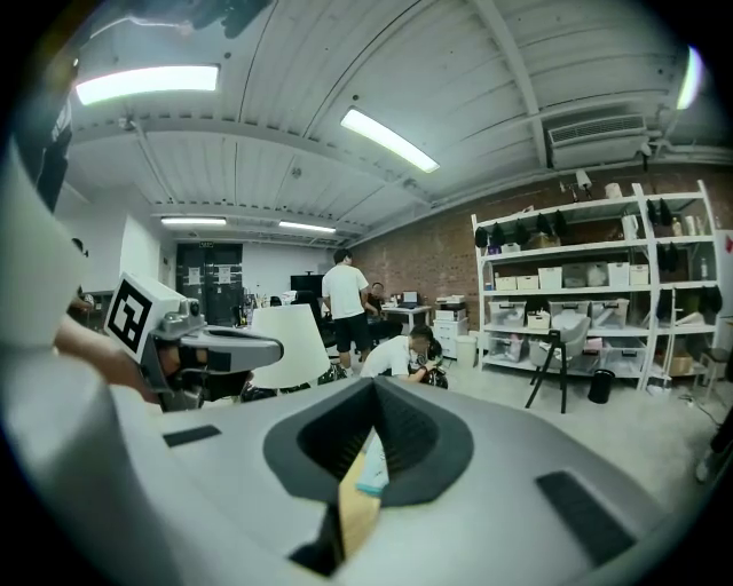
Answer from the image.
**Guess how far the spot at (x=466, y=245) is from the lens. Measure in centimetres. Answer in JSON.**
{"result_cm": 271.1}

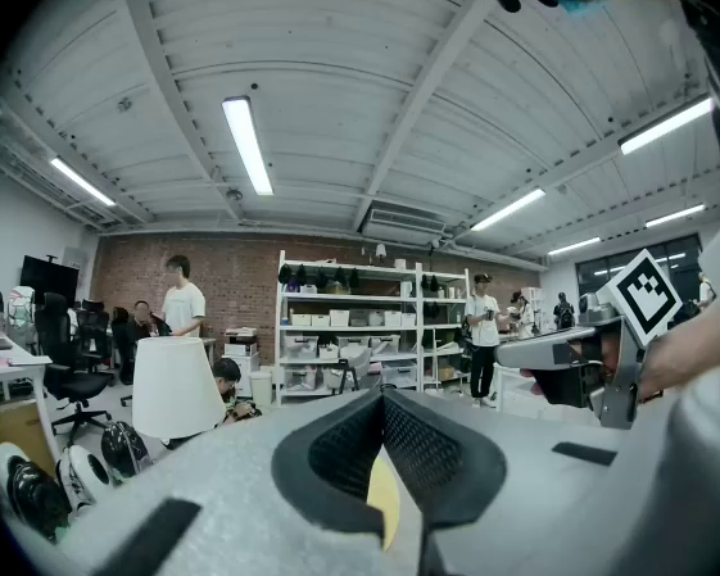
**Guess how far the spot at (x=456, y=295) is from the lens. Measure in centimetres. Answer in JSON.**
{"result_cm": 320.6}

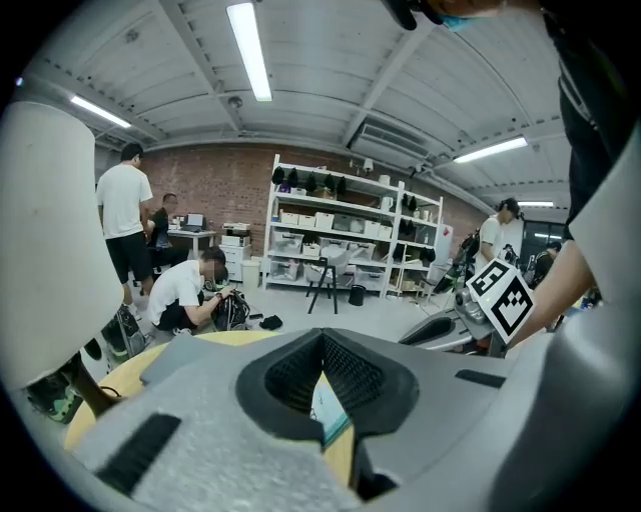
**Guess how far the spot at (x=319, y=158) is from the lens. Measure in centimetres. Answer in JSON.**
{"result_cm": 266.8}

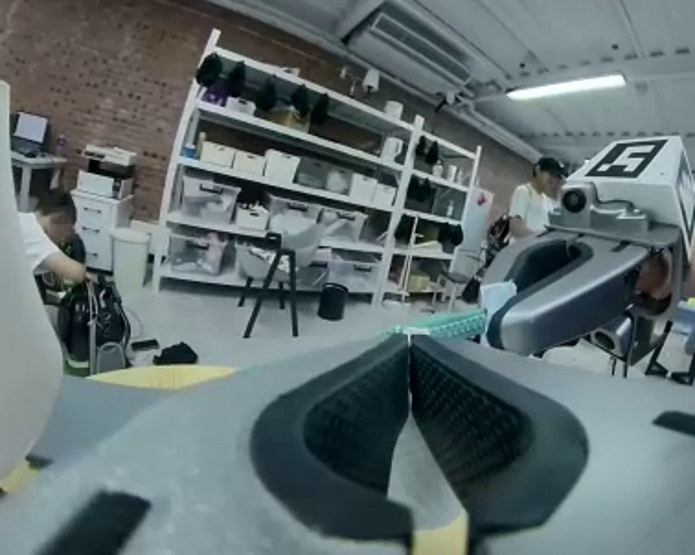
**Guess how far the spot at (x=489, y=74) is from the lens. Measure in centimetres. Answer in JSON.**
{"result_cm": 242.9}

